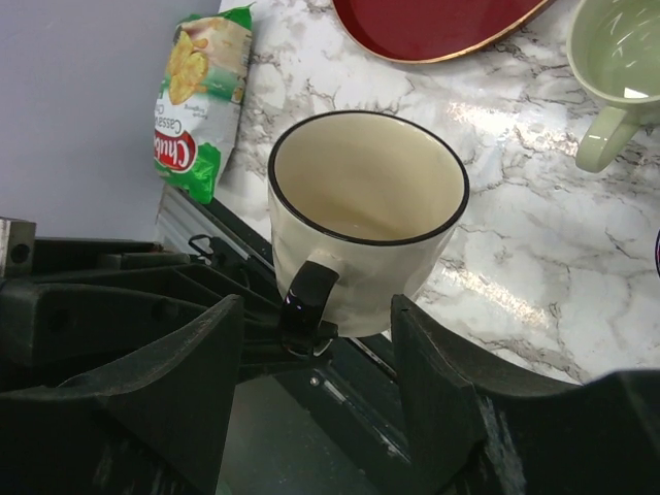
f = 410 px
(1) What sideways direction in this view does the green mug near (613, 46) need to be moved for it to be in line with the gripper?
Solution: Left.
(2) In this wrist-camera shot, is the green mug near (613, 46) to the right or the left of the cream mug near (369, 190)?
Solution: Right.
(3) In this photo, which way must the green mug near (613, 46) travel vertically to reach the cream mug near (369, 190): up or down?
Solution: Down.
